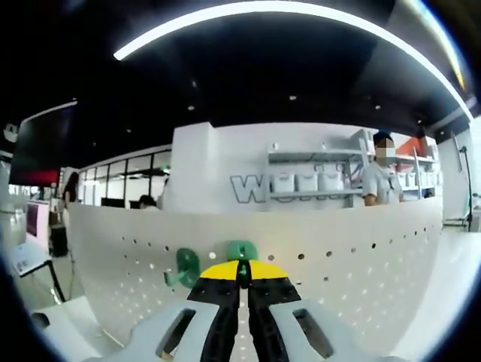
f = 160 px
**Question:** Length of the straight line joining the dark ceiling seen at (247,68) and the spot at pixel (160,213)? Reply in plain English.
**Answer:** Approximately 2.07 m.

**Question:** Let me know the depth of the white wall seen at (218,173). Reply in plain English.
**Answer:** 2.76 m from the camera.

**Question:** What's the range from the camera to the spot at pixel (344,133)? Reply in plain English.
**Answer:** I'd say 2.47 m.

**Question:** Where along the depth axis is the dark ceiling seen at (247,68), counting from the camera? Reply in plain English.
**Answer:** About 1.58 m from the camera.

**Question:** How much farther than the spot at pixel (126,230) is the spot at pixel (188,163) from the camera? Reply in plain English.
**Answer:** That's about 2.42 m.

**Question:** Any idea how far the spot at pixel (344,133) is from the white wall seen at (218,173)? Reply in plain English.
**Answer:** Roughly 2.48 m.

**Question:** What's the distance to the spot at pixel (167,190) from the camera position? Reply in plain English.
**Answer:** Roughly 2.52 m.

